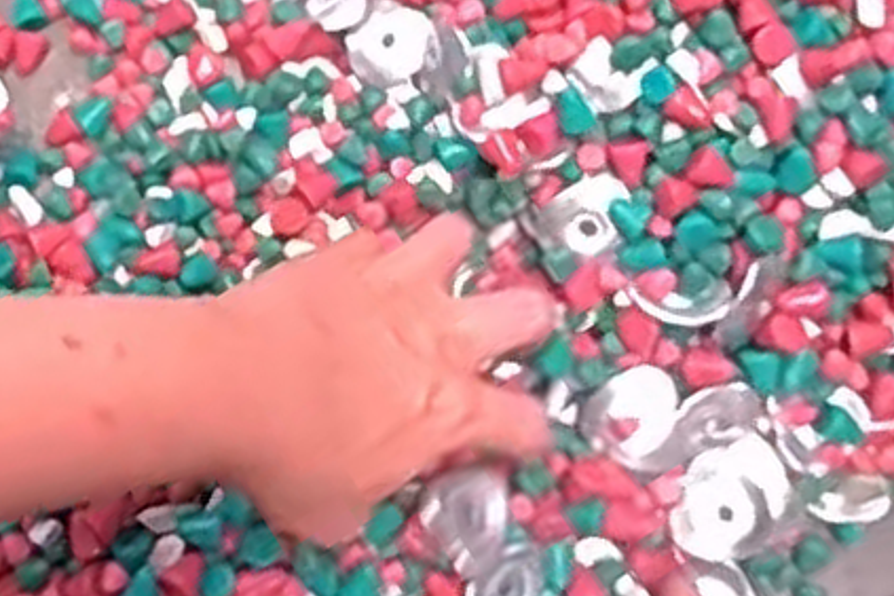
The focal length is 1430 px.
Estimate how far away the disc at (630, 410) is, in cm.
51.1
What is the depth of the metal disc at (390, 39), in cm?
56.0
